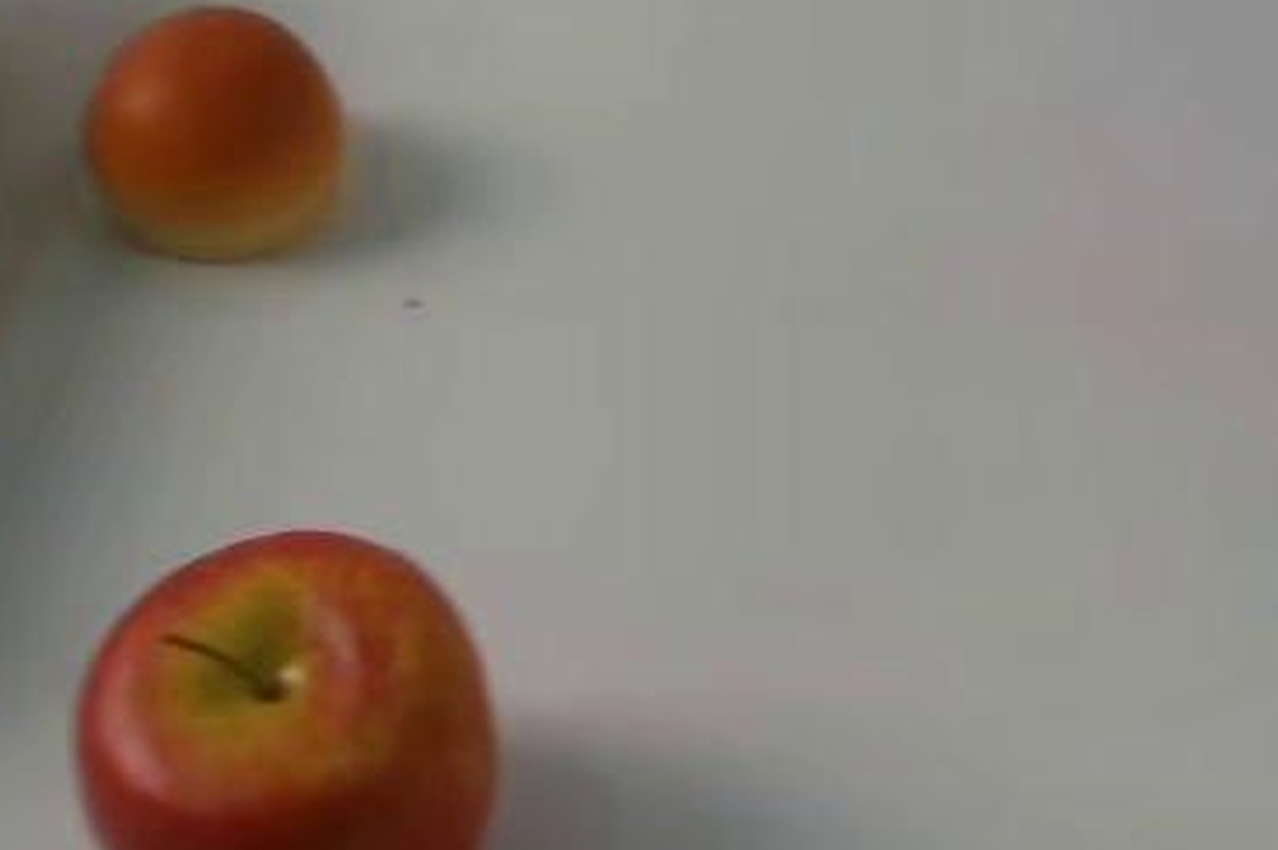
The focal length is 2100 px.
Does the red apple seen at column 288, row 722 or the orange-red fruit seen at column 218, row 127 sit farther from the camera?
Looks like the orange-red fruit.

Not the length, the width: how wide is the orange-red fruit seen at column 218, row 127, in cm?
6.3 cm wide.

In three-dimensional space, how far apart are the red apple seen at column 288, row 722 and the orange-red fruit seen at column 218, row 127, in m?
It comes to 0.212 m.

